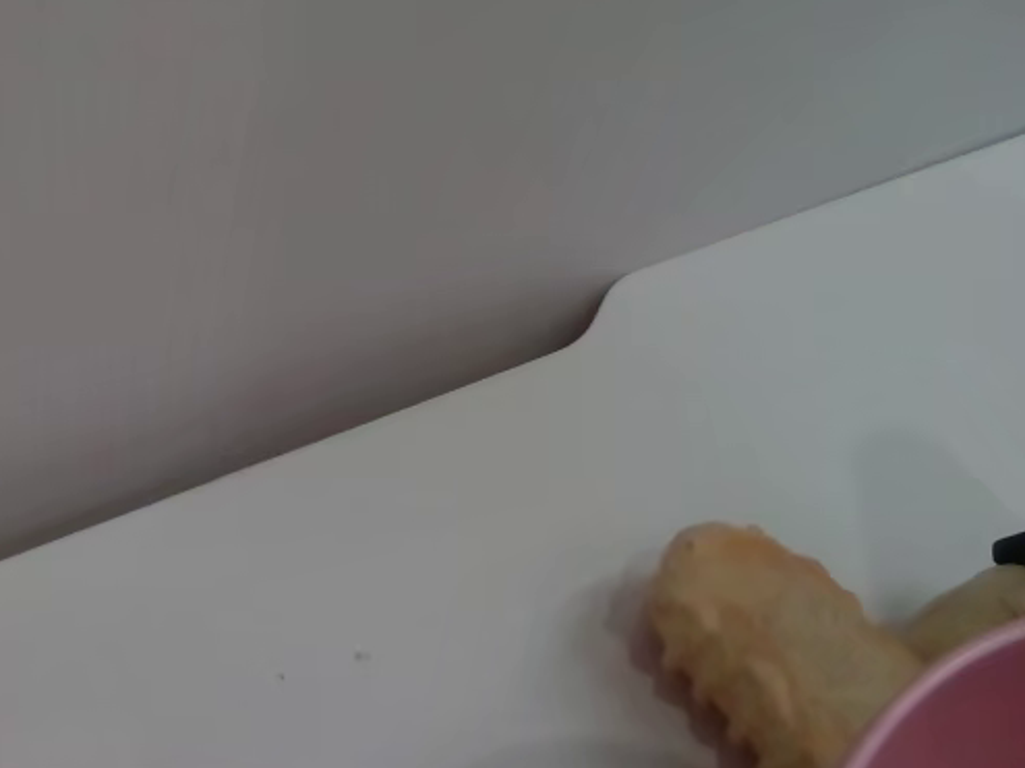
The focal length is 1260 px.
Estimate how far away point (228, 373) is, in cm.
41.7
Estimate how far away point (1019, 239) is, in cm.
57.8
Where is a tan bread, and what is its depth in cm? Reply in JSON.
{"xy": [773, 642], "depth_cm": 35.3}
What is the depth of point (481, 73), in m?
0.384
